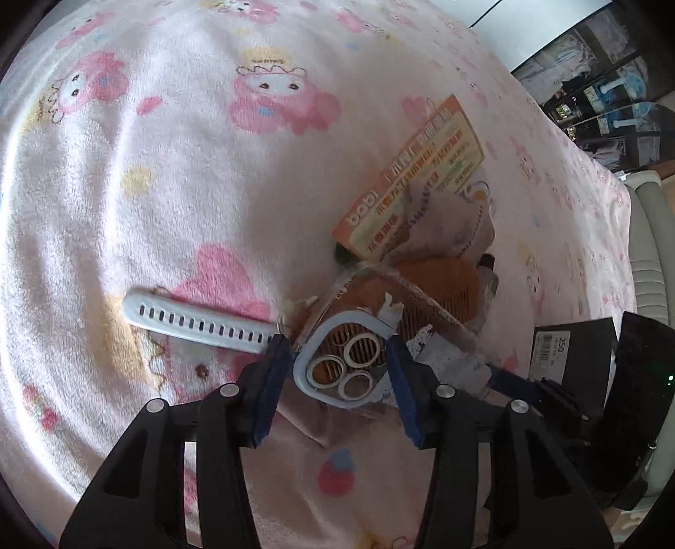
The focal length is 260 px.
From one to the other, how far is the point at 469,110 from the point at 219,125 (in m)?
0.30

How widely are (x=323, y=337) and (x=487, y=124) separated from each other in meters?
0.35

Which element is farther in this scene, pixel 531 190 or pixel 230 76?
pixel 531 190

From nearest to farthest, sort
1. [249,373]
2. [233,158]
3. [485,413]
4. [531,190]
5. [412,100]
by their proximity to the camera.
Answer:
[485,413] < [249,373] < [233,158] < [412,100] < [531,190]

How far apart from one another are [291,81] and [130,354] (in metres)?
0.18

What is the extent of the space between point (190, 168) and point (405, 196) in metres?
0.11

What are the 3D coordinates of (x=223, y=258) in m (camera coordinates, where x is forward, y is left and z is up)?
(0.105, 0.048, 0.008)

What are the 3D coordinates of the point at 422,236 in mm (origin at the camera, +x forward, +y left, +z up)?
(131, -46, 21)

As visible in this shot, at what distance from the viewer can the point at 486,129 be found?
0.26m

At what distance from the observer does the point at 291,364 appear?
10.9cm

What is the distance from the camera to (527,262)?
0.23 metres

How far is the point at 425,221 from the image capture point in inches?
5.10

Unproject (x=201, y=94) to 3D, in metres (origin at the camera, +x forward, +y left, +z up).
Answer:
(0.108, 0.077, 0.105)

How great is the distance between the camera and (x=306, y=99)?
0.14 m

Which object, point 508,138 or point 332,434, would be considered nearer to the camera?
point 332,434

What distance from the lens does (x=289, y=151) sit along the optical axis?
4.97 inches

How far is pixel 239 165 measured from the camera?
11.3 cm

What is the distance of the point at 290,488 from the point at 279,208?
0.14 meters

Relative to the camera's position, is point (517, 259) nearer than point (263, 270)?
No

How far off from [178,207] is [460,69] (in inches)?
18.04

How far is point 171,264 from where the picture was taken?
3.71 inches

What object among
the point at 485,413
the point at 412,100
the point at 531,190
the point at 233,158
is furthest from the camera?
the point at 531,190

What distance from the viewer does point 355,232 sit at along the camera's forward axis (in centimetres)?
12.4
